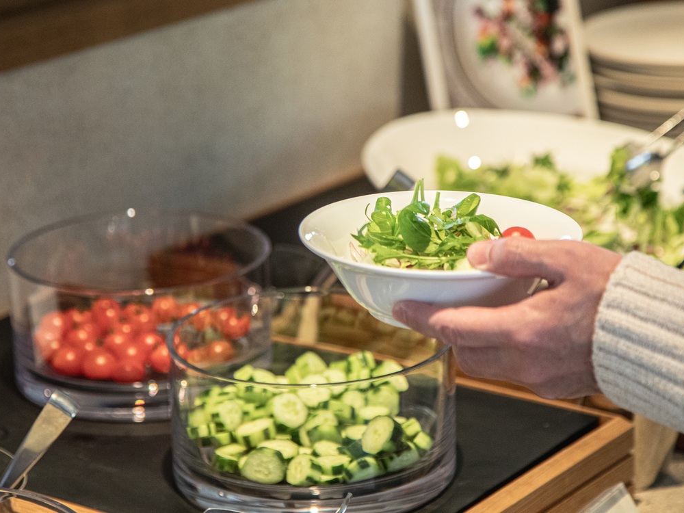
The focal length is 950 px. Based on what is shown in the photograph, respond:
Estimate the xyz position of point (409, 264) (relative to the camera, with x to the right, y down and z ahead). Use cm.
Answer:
(4, 0, 58)

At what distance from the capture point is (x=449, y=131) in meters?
1.43

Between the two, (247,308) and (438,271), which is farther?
(247,308)

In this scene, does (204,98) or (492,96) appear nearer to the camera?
(204,98)

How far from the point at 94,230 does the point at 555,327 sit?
63 cm

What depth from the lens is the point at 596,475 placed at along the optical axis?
0.81 meters

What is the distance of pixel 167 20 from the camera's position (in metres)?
1.15

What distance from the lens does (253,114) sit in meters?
1.36

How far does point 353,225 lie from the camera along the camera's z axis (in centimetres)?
63

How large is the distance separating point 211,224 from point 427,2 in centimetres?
62

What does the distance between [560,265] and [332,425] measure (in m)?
0.22

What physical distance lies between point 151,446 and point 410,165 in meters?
0.66

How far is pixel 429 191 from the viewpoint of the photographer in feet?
2.18

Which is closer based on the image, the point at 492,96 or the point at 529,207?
the point at 529,207

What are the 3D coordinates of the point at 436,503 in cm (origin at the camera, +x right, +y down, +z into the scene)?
(7, 19, 73)

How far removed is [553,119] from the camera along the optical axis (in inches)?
57.3

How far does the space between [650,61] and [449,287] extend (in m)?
1.12

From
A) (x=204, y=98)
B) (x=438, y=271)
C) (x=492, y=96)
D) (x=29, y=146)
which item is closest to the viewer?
(x=438, y=271)

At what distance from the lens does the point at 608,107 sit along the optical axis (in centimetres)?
161

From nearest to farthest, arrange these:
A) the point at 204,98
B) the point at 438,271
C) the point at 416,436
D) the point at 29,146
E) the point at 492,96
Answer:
the point at 438,271 < the point at 416,436 < the point at 29,146 < the point at 204,98 < the point at 492,96

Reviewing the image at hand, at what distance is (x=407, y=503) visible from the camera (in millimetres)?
715

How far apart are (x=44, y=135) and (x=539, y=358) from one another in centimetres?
72

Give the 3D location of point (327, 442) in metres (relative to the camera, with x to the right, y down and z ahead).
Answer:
(-0.01, 0.14, 0.69)
